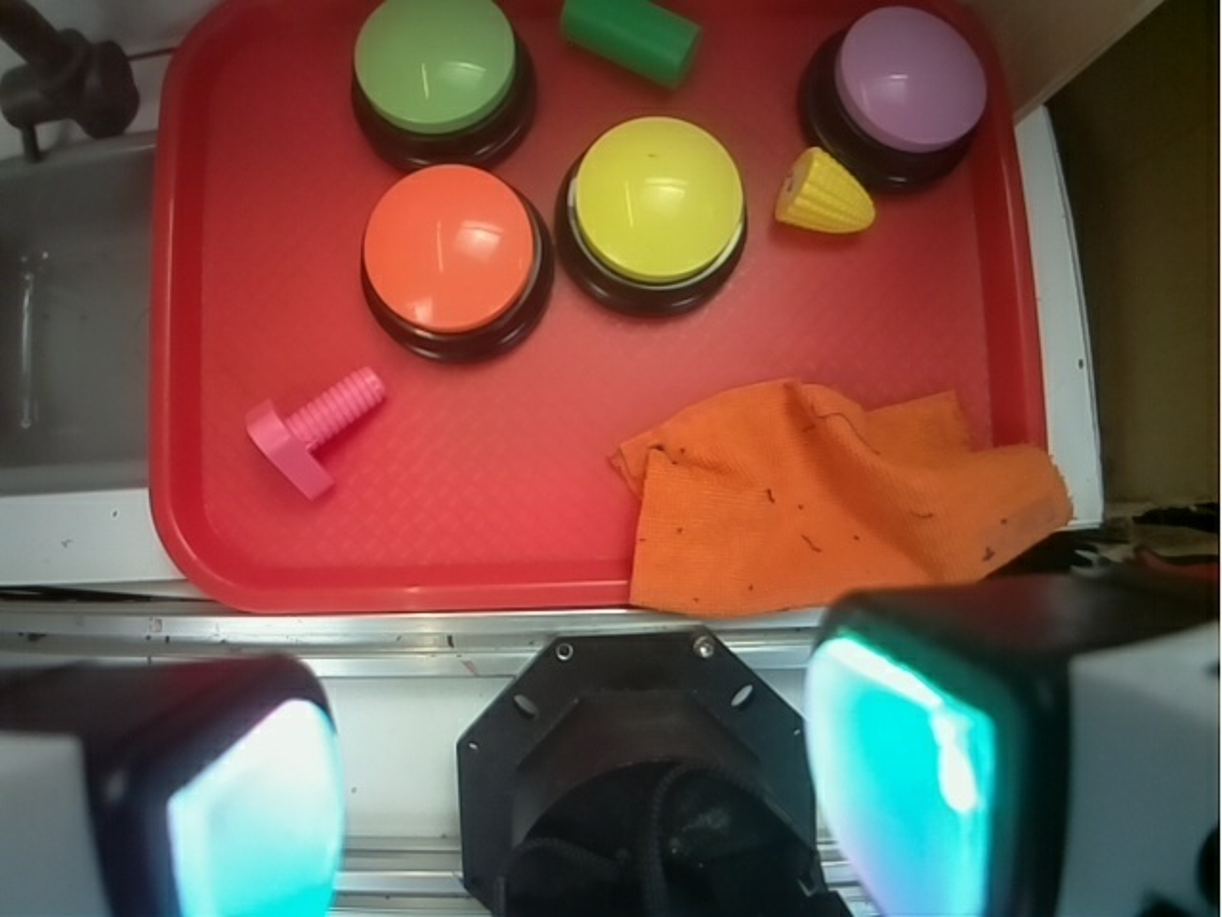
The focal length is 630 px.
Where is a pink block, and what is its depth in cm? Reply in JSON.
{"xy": [310, 426], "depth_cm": 26.0}
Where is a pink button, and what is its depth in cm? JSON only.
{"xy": [911, 75], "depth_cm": 27.6}
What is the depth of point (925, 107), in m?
0.277
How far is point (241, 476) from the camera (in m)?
0.283
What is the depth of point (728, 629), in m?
0.283
